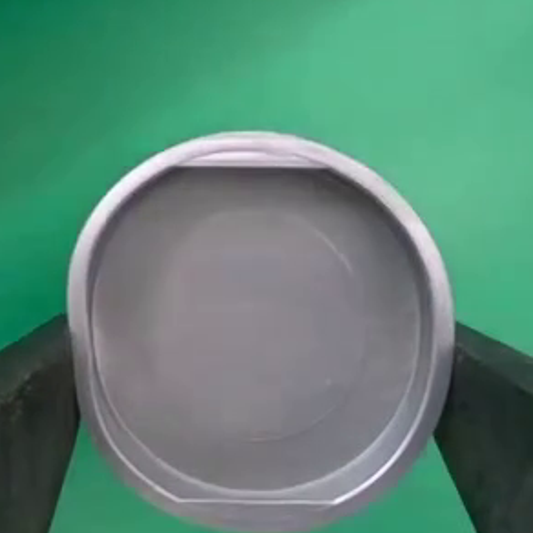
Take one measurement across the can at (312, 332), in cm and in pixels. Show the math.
Real span ≈ 6.1 cm
Endpoints: (70, 332), (453, 332)
Span in pixels = 453 − 70 = 383 px
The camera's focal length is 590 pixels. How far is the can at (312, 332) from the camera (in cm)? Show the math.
Distance = focal length × real span / span in pixels = 590 × 6.1 / 383 = 9.4 cm
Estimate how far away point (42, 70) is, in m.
0.163
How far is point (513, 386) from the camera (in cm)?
7.7
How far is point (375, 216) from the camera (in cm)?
9.6
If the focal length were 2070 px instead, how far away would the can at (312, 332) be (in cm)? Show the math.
Distance = focal length × real span / span in pixels = 2070 × 6.1 / 383 = 33.0 cm
